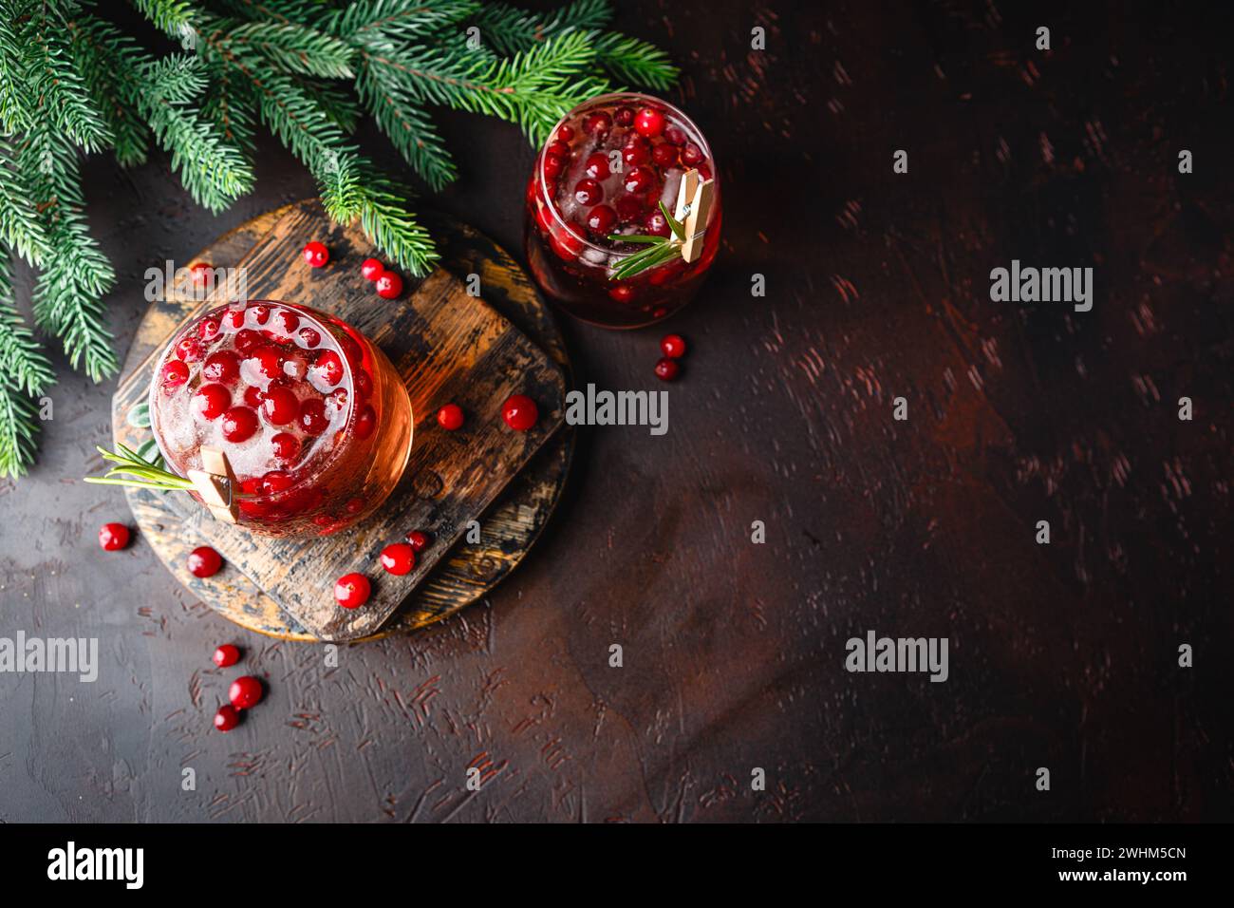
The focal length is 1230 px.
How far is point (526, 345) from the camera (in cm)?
49.9
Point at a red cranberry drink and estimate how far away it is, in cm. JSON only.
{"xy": [284, 414], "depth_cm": 42.2}
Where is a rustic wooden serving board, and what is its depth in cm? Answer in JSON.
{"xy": [439, 459], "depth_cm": 49.2}
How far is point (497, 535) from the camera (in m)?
0.503
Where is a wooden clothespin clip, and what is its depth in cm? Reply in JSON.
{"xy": [694, 212], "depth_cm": 44.3}
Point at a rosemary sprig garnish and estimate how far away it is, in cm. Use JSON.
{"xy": [137, 471], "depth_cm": 42.9}
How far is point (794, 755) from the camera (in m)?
0.522
